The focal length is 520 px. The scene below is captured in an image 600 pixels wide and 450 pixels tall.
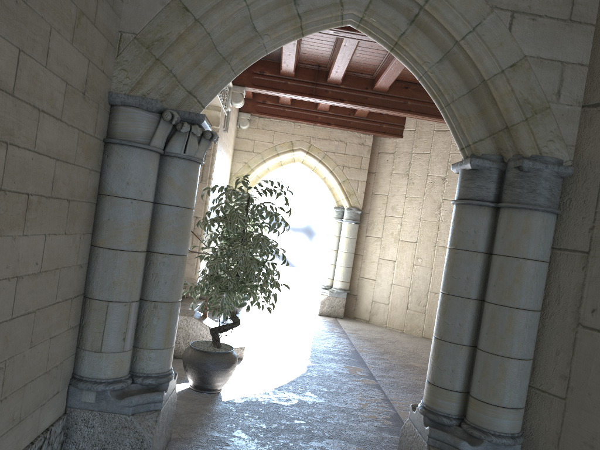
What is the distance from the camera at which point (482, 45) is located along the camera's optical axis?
2368 mm

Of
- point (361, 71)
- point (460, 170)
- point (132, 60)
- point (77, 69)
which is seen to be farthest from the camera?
point (361, 71)

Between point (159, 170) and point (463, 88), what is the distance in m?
1.52

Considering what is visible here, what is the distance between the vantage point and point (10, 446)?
1.83 meters

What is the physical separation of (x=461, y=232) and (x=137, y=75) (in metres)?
1.69

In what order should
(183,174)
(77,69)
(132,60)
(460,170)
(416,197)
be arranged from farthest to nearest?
1. (416,197)
2. (460,170)
3. (183,174)
4. (132,60)
5. (77,69)

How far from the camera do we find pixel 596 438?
2246 mm

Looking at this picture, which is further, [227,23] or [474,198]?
[474,198]

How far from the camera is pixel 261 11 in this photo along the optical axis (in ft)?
7.93

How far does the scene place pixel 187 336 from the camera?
4.54 metres

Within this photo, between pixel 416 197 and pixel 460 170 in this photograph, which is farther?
pixel 416 197

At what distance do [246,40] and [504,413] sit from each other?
2.13 meters

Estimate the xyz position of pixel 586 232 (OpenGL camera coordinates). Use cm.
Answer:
(131, 8, -238)

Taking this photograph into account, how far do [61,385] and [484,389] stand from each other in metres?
1.91

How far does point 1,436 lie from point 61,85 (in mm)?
1211

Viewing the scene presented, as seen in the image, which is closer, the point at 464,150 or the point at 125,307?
the point at 125,307

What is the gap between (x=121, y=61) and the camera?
7.52ft

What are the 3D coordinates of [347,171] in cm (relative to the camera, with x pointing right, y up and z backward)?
(75, 122, -817)

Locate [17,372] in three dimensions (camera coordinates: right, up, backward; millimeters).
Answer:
(-975, -425, -1790)

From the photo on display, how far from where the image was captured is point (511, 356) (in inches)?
94.5

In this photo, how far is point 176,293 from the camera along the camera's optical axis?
2541 mm

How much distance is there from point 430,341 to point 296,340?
230 centimetres

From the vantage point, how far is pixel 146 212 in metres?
2.37
